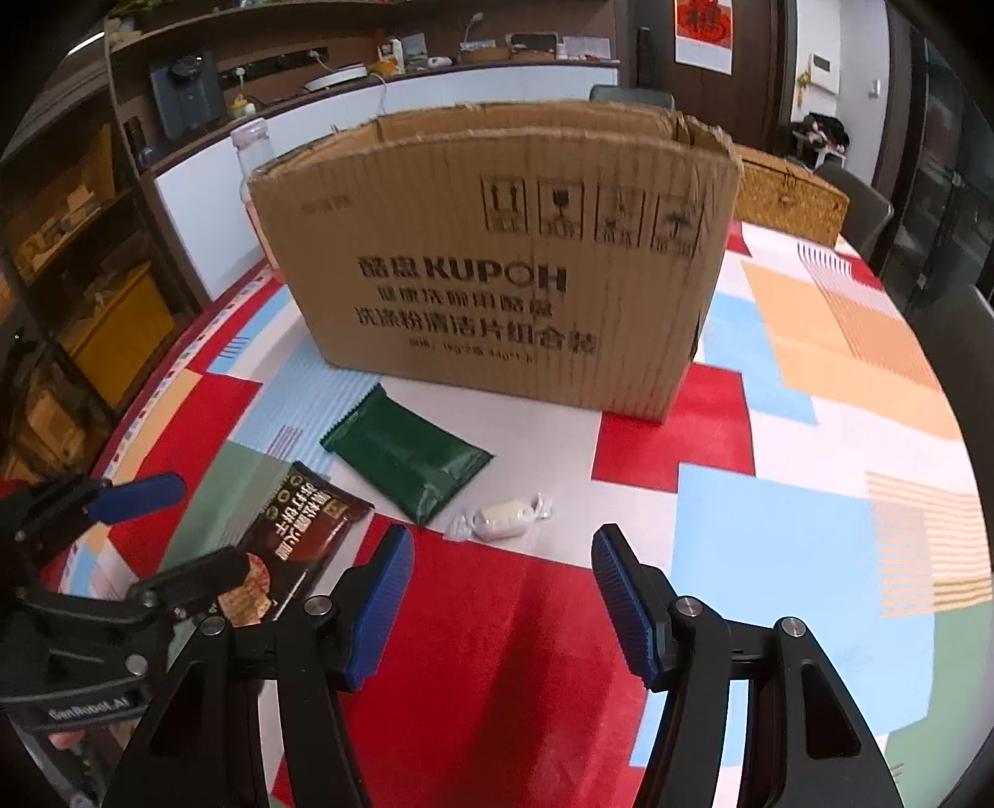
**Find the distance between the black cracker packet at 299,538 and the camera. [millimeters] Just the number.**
169

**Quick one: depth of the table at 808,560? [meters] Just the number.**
0.150

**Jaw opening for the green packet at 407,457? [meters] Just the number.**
0.048

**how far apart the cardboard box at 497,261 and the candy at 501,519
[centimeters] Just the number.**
11.9

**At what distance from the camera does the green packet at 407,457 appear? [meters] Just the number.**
0.202

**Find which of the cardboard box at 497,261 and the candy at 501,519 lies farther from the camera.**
candy

